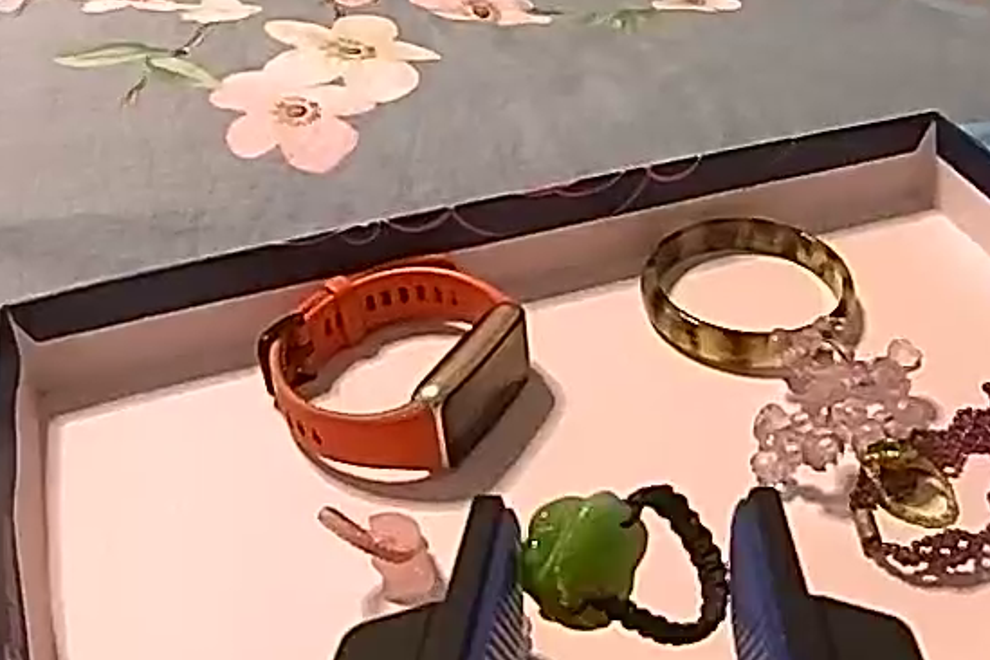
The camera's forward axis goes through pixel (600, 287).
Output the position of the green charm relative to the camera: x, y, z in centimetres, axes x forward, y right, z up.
(11.7, -0.4, -3.3)

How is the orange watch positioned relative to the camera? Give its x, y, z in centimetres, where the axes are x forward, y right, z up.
(26.2, -3.5, -3.4)

